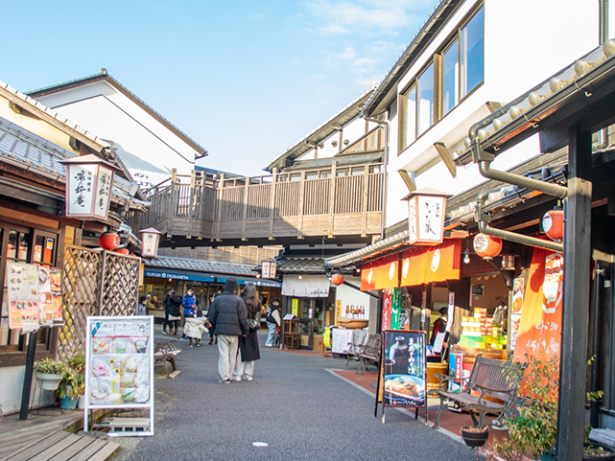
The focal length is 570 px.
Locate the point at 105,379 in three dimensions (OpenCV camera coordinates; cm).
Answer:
(-248, 182, 694)

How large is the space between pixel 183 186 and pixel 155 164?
807 cm

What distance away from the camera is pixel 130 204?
31.0 ft

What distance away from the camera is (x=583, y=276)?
15.5 ft

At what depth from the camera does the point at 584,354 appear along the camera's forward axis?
15.3ft

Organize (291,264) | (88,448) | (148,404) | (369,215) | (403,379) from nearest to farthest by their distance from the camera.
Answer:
(88,448) < (148,404) < (403,379) < (369,215) < (291,264)

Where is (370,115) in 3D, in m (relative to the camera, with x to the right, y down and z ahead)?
(2.01, -3.66, 18.31)

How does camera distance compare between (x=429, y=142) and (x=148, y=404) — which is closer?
(x=148, y=404)

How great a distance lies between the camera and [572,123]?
15.9 feet

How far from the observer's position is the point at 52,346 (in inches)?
333

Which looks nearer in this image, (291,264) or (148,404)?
(148,404)

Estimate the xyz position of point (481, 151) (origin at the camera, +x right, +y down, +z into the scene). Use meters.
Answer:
(1.68, -0.76, 5.62)

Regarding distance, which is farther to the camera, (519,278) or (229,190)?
(229,190)

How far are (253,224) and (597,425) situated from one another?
16334mm

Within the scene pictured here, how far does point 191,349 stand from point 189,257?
640 inches

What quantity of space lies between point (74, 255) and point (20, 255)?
98 centimetres

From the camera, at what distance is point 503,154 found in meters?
10.0

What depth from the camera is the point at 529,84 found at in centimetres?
913

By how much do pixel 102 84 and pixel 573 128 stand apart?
26.1 m

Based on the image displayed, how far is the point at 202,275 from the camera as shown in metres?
33.4

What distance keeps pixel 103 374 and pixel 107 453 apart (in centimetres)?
129

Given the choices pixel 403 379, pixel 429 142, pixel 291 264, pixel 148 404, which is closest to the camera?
pixel 148 404

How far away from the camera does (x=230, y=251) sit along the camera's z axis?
3897 cm
